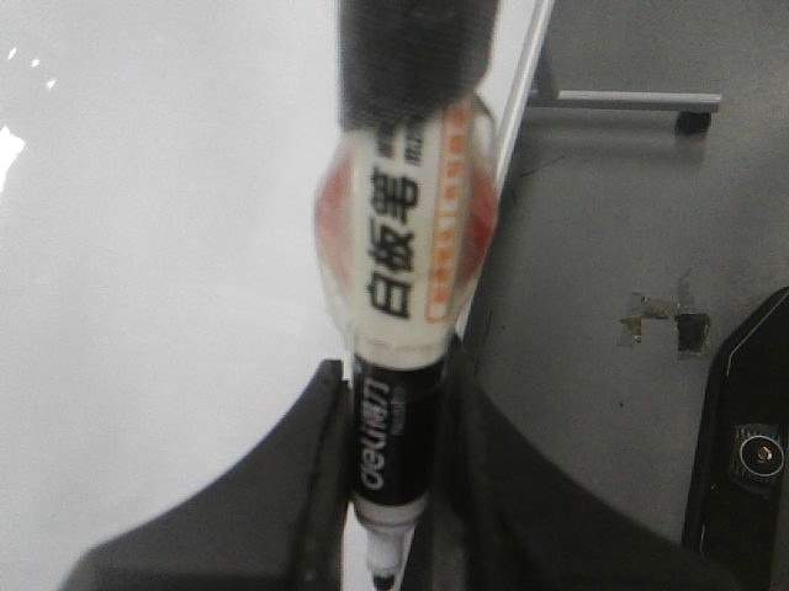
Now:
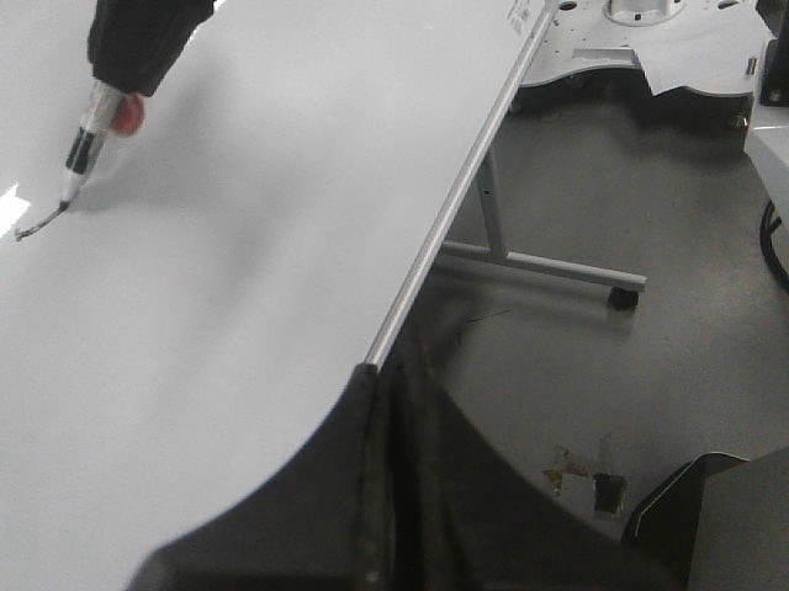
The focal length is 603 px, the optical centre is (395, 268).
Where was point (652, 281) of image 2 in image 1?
[726, 98]
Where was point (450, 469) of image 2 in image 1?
on the gripper
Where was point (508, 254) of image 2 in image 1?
[559, 93]
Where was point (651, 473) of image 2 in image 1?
[736, 306]
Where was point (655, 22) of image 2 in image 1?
out of view
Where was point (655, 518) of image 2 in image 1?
[748, 358]
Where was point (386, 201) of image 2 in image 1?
hidden
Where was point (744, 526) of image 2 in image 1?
out of view
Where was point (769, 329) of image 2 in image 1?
out of view
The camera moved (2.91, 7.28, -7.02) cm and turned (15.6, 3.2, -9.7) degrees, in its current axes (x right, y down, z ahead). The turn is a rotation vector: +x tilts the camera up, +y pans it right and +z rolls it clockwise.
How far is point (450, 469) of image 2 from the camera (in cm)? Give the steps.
Same point in image 1: it moves with the camera, so can't triangulate
Depth ≈ 8.0 cm
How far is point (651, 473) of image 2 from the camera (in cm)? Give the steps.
Same point in image 1: (736, 306)
Lens distortion: small
Without the rotation = (736, 306) rotated by (-15.6, -3.2, 9.7) degrees = (689, 532)
Parallax in y = 532 − 473 = 59 px
Pixels from centre = 532 − 268 = 264 px
Depth = (focal length × move down − pixels from centre × move ahead) / parallax = (603 × 7.28 − 264 × (-7.02)) / 59 = (4389.84 − (-1853.28)) / 59 = 6243.12 / 59 = 105.8 cm
